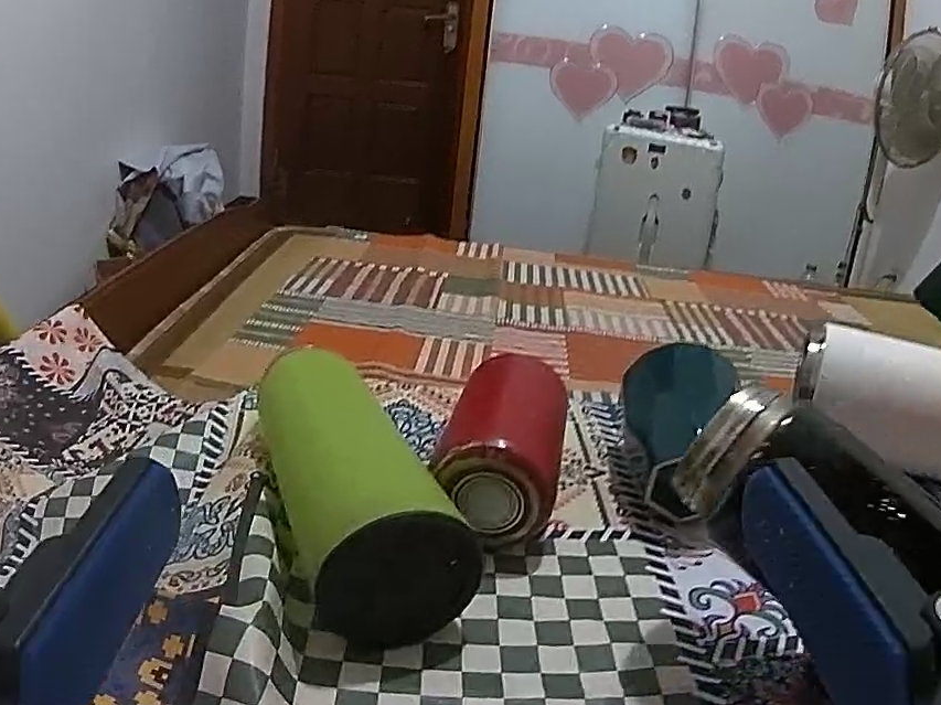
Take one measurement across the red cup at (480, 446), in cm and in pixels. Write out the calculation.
Physical span ≈ 5.8 cm
Endpoints: (437, 441), (561, 457)
Span in pixels = √((561 - 437)² + (457 - 441)²) = 125 px
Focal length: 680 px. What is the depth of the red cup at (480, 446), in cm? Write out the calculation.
Distance from the camera = focal length · physical span / span in pixels = 680 · 5.8 / 125 = 31.6 cm
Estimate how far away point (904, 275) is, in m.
2.02
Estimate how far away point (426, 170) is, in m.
2.92
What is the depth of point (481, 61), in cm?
217.3
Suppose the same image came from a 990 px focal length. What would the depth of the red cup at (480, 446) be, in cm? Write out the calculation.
Distance from the camera = focal length · physical span / span in pixels = 990 · 5.8 / 125 = 45.9 cm
